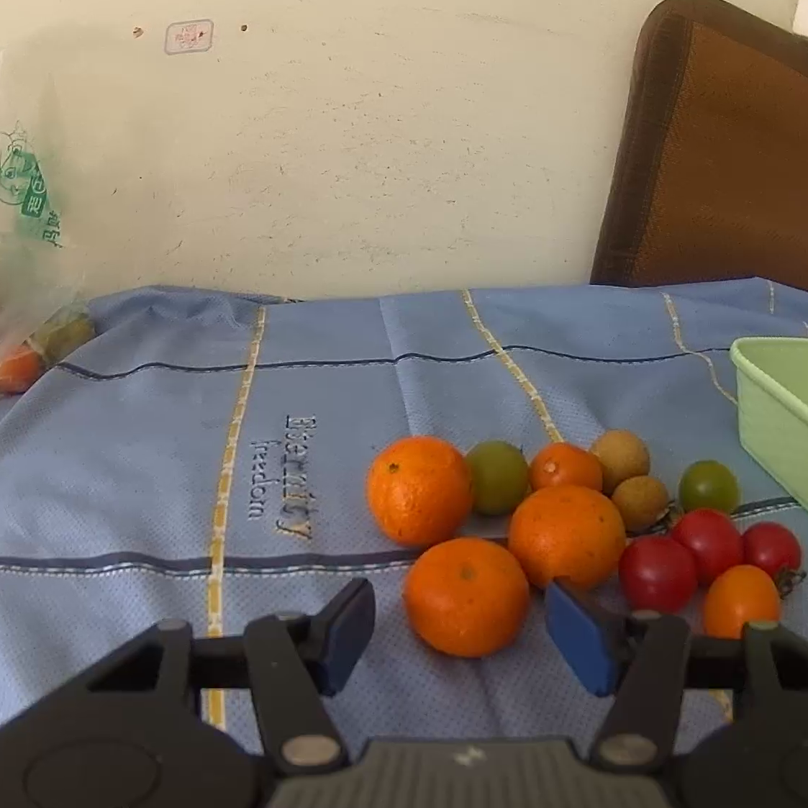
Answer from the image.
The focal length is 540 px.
Input: If one sentence says the smooth red tomato @ (x=657, y=569) is not left of centre and another says the smooth red tomato @ (x=657, y=569) is not right of centre, which sentence is correct, the second or the first?
Output: The first.
Input: Suppose a robot labels objects in order along a horizontal pass, and the orange @ (x=465, y=592) gets an earlier label than the smooth red tomato @ (x=657, y=569). Did it start at the left or right?
Output: Left.
